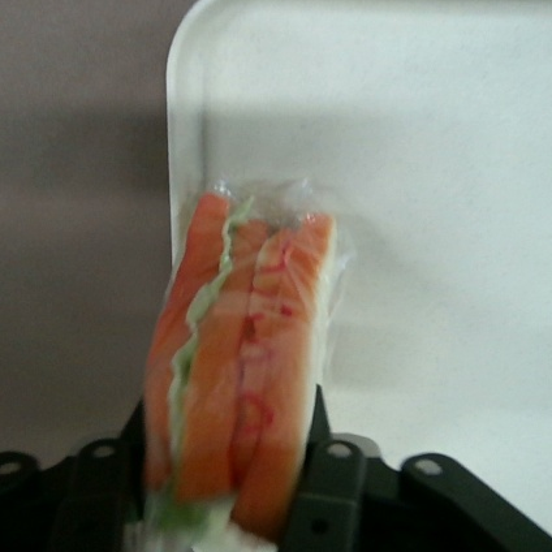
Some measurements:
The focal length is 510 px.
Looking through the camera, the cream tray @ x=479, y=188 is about 0.178 m away.
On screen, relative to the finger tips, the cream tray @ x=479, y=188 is higher.
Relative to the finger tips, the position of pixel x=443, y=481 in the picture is lower.
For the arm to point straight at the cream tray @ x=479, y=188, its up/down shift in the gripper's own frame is 0.070 m up.
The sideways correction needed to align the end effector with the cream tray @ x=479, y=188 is 0.085 m to the right.
